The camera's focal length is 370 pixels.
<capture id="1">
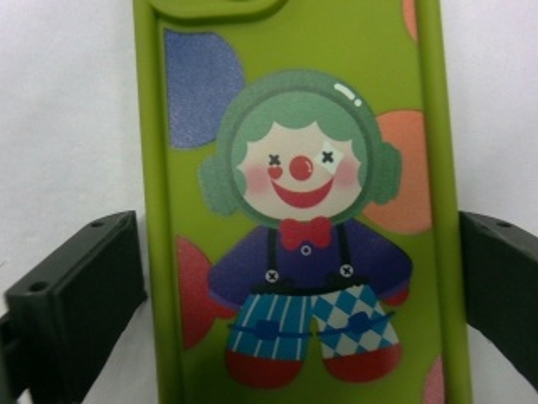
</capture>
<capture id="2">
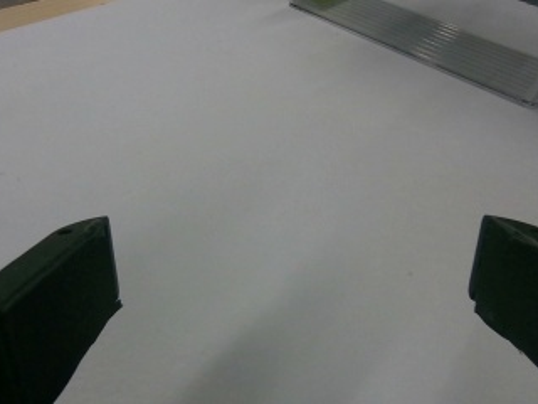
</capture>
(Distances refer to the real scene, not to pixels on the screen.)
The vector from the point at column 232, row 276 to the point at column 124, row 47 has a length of 23 cm.
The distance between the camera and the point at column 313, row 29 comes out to 35 cm.
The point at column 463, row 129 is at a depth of 27 cm.
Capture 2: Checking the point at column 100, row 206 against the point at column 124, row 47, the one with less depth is the point at column 100, row 206.
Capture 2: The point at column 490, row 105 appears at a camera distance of 29 cm.
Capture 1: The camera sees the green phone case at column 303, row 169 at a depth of 8 cm.
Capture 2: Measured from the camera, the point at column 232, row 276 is 17 cm away.
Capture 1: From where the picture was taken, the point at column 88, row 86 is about 10 cm away.
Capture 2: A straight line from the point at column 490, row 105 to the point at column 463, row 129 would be 5 cm long.
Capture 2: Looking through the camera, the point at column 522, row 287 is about 8 cm away.
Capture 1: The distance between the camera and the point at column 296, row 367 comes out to 8 cm.
